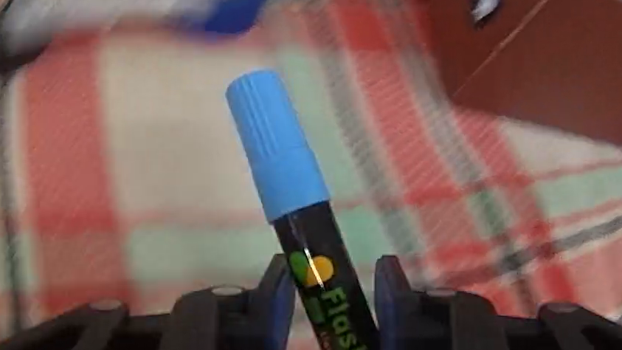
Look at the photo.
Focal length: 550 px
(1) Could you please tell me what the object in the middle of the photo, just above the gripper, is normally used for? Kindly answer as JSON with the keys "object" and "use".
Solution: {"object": "marker pen", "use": "writing or drawing"}
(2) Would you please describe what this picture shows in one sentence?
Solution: A black marker pen with a light blue cap is seen between dark gripper fingers, above a red, green and cream checked cloth with a reddish-brown object at the upper right.
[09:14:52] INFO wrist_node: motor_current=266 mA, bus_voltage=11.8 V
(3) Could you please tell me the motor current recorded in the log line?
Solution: It is 266 mA.
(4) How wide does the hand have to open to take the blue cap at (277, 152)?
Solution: 0.015 m
